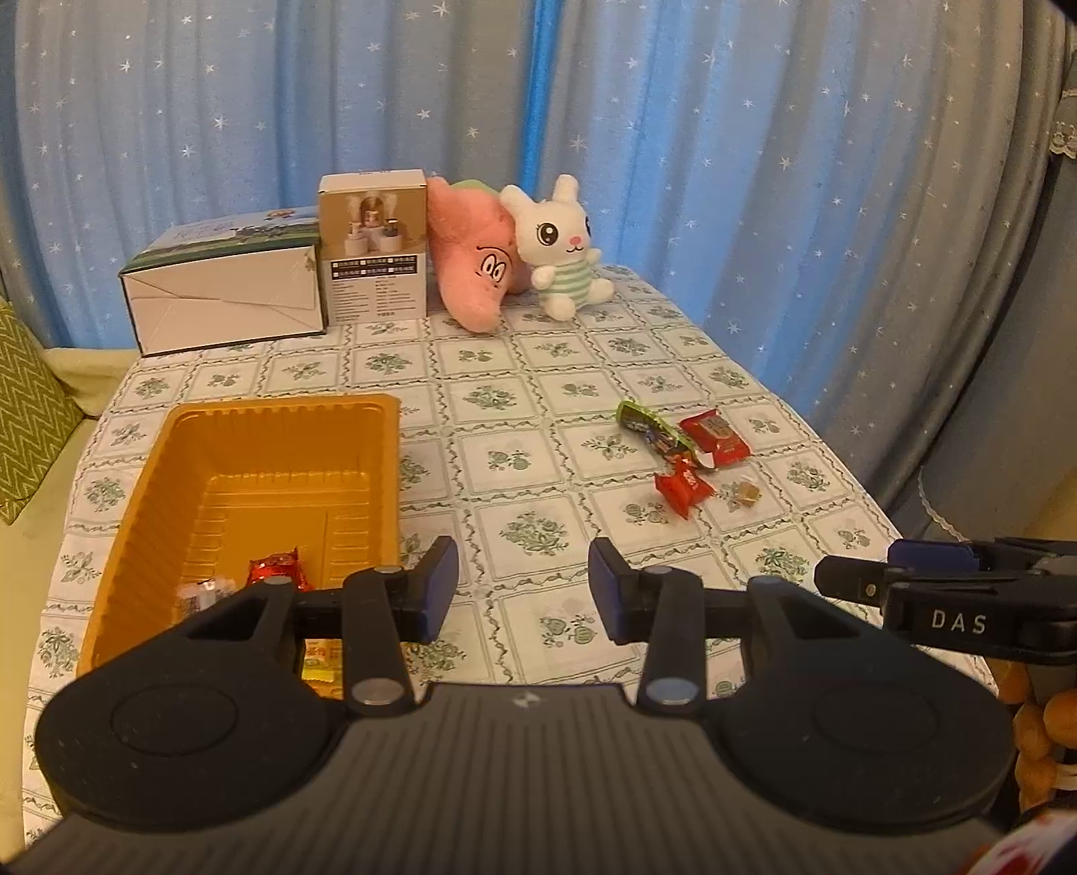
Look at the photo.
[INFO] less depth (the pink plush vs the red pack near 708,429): red pack
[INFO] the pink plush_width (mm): 112
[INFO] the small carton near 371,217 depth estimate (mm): 552
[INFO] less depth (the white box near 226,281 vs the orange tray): orange tray
